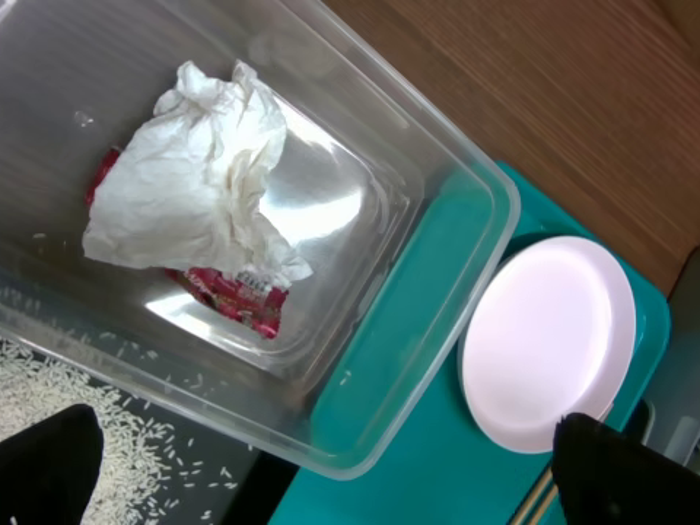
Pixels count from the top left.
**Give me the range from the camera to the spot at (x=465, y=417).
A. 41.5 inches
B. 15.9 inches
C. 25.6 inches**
B. 15.9 inches

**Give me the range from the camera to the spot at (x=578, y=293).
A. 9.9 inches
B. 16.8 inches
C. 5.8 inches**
B. 16.8 inches

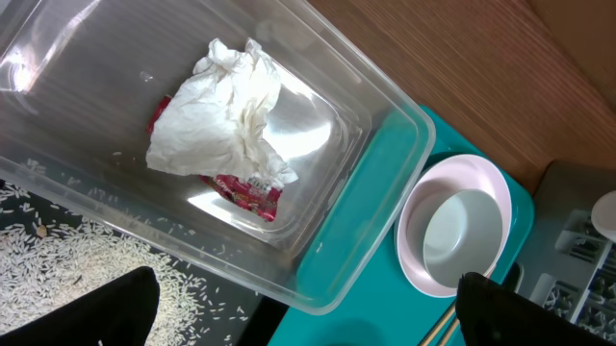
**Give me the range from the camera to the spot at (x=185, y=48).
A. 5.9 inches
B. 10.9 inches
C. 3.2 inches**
B. 10.9 inches

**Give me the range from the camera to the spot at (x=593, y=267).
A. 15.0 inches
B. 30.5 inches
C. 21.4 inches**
A. 15.0 inches

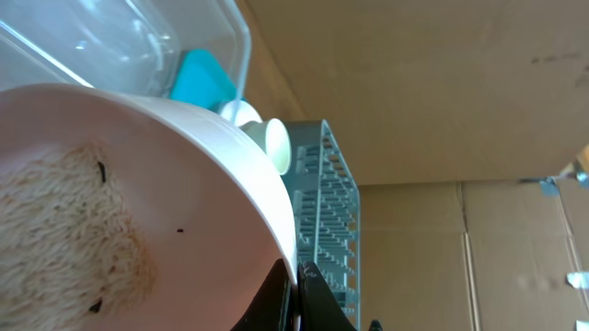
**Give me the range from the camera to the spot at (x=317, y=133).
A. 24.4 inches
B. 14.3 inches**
A. 24.4 inches

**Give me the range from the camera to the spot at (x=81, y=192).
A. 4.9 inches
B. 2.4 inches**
A. 4.9 inches

